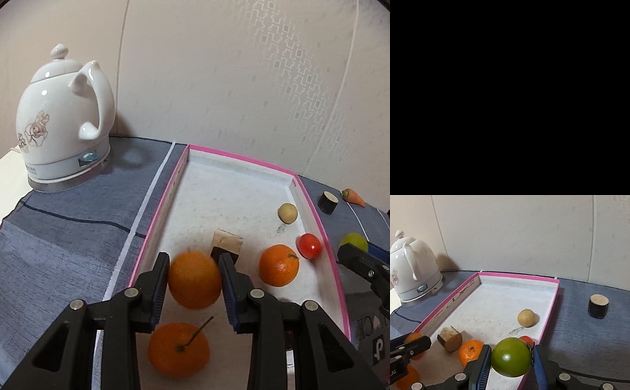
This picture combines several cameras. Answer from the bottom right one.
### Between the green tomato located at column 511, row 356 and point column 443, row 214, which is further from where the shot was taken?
point column 443, row 214

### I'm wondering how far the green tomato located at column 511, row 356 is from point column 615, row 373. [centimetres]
14.2

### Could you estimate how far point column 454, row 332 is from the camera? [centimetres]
19.4

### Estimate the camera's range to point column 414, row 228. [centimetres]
40.7

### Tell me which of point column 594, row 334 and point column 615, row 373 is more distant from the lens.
point column 594, row 334

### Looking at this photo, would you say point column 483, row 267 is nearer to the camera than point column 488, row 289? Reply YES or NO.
NO

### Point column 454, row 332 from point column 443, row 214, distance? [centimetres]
32.6

